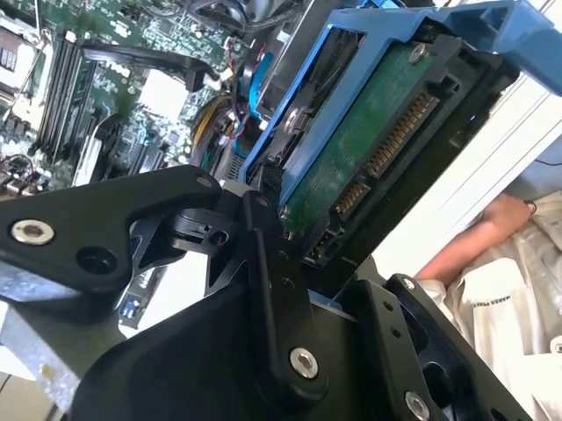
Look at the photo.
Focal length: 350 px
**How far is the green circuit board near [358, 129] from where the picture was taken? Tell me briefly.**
Somewhere near 10.7 cm.

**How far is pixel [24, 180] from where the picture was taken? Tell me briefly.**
Somewhere near 42.2 cm.

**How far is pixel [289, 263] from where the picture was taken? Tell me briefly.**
Somewhere near 8.9 cm.

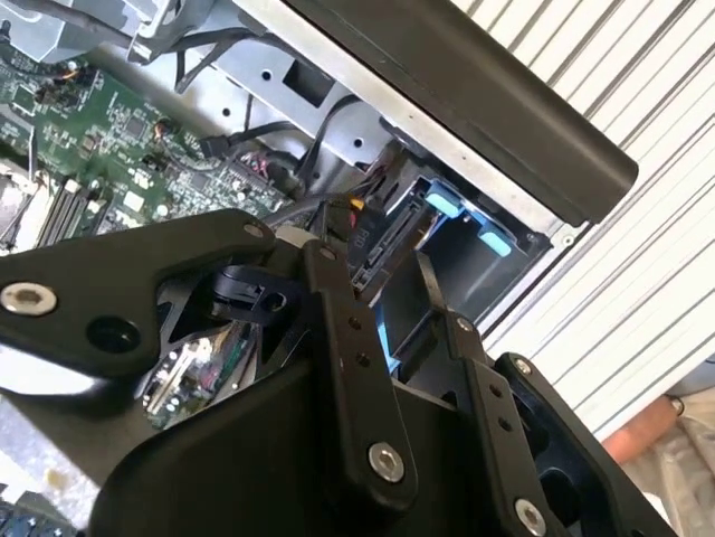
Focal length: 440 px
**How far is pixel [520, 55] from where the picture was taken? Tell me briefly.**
Somewhere near 31.9 cm.

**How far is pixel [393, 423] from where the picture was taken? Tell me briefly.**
Somewhere near 7.1 cm.

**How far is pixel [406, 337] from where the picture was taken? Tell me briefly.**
Somewhere near 12.6 cm.

